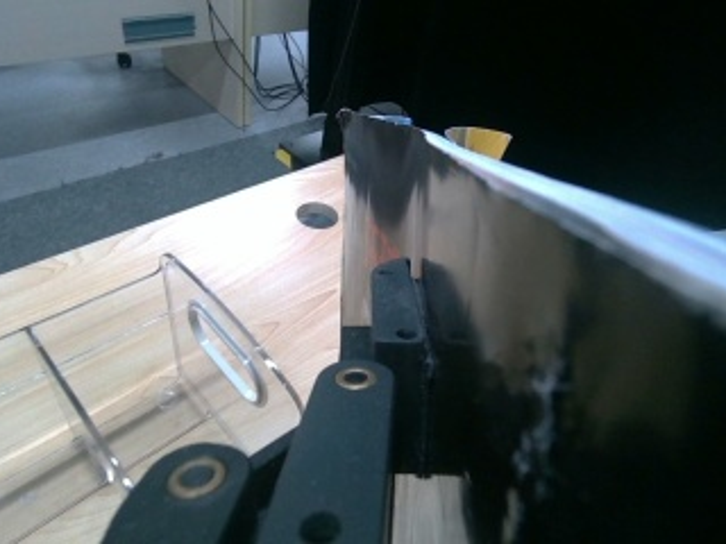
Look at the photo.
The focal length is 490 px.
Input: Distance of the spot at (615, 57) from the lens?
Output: 111.5 centimetres
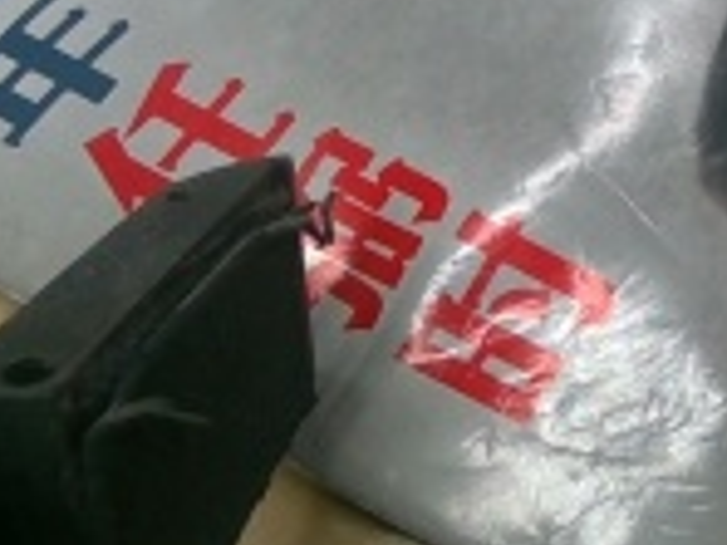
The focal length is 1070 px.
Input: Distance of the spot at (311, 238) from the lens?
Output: 11.2 centimetres
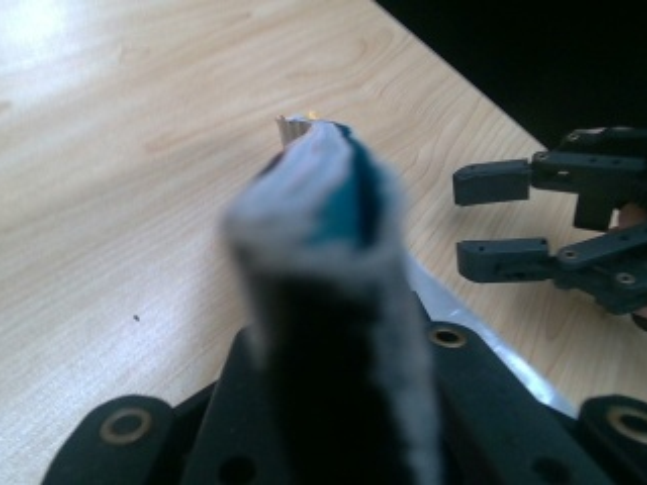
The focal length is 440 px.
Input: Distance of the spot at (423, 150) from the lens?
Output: 30.8 centimetres
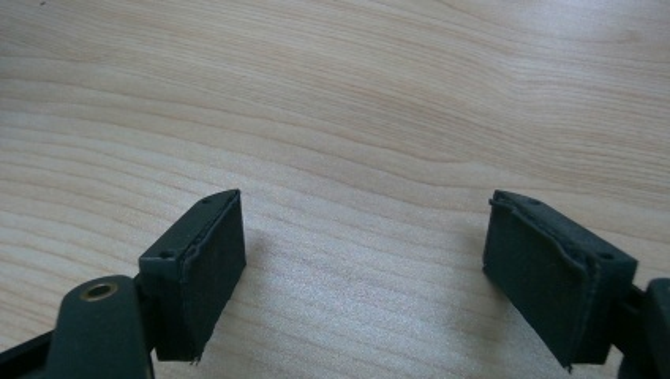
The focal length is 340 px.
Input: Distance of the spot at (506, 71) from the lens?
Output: 14.3 centimetres
